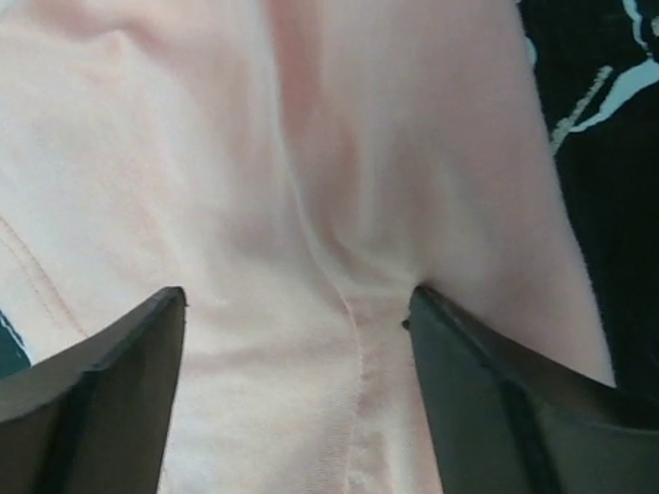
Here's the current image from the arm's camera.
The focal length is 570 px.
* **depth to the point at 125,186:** 19.5 centimetres
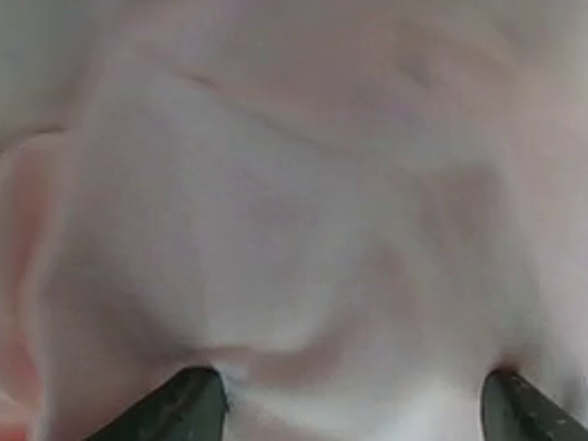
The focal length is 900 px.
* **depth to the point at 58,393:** 13.6 centimetres
